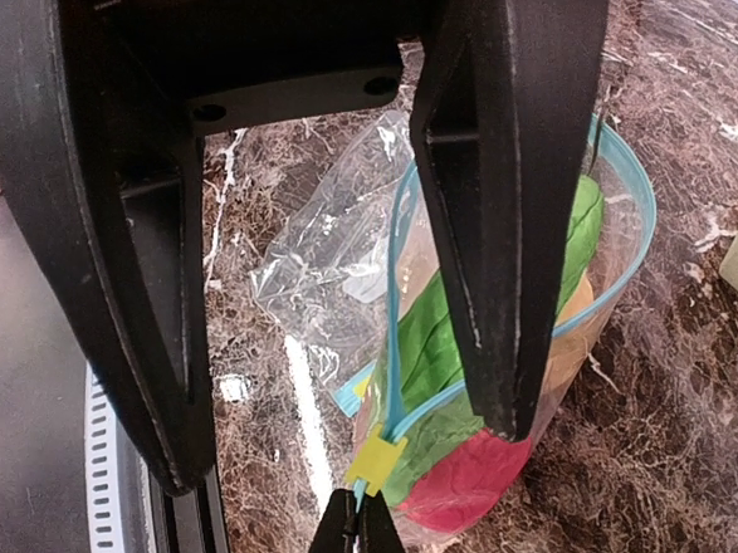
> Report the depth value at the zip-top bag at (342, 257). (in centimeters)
About 29.6 centimeters from the camera.
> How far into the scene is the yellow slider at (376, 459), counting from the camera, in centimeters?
The depth is 8.5 centimeters.
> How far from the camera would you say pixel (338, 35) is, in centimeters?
The depth is 8.0 centimeters.
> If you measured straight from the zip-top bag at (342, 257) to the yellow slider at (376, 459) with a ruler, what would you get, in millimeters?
Estimated: 218 millimeters.
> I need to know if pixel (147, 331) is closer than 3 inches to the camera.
Yep.
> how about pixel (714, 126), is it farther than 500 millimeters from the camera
Nope.
